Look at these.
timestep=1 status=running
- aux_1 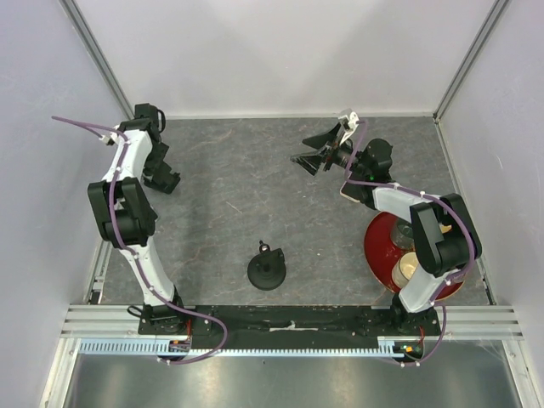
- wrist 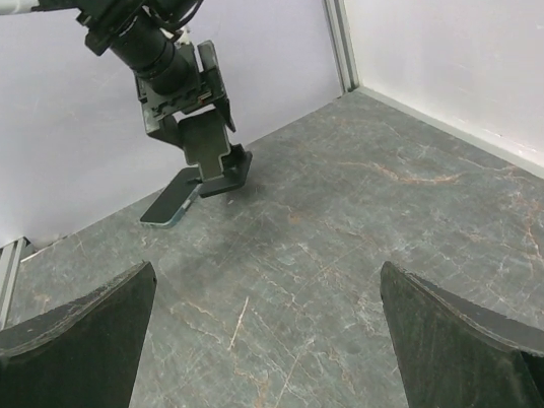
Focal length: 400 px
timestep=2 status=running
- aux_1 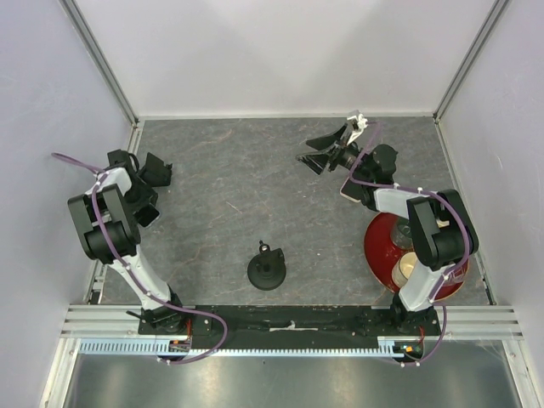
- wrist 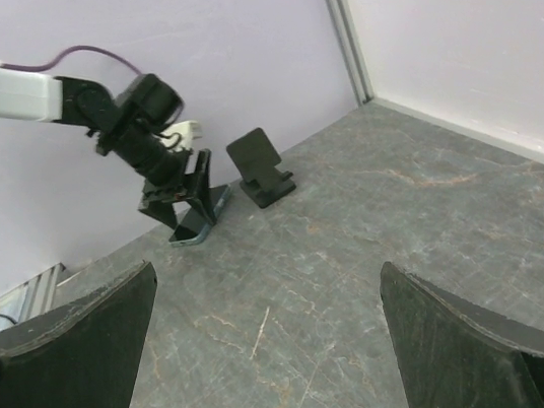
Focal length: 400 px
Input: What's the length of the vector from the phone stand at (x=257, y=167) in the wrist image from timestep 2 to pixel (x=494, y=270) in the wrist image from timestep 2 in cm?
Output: 36.7 cm
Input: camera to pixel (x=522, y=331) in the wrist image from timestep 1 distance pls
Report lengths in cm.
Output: 8.2 cm
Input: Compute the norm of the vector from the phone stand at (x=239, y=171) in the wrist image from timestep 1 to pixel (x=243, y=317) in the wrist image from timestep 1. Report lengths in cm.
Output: 22.7 cm
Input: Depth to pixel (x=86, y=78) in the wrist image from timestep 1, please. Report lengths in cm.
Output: 67.4 cm
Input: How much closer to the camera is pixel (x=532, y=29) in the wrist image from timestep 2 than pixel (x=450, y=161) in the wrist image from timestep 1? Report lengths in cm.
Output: 9.9 cm
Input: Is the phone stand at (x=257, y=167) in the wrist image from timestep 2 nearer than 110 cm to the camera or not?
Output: yes
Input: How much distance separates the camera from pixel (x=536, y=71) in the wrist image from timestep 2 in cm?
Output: 46.0 cm
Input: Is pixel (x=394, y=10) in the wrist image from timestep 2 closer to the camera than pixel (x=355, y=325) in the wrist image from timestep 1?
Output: no
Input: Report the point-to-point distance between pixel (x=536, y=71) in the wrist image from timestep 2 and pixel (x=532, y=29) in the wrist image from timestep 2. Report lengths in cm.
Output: 4.9 cm
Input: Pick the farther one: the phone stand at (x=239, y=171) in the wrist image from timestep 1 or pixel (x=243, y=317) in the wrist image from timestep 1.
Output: the phone stand at (x=239, y=171) in the wrist image from timestep 1
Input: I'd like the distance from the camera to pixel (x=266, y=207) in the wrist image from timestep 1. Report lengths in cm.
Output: 58.8 cm
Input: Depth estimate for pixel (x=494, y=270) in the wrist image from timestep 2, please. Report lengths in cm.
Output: 38.5 cm
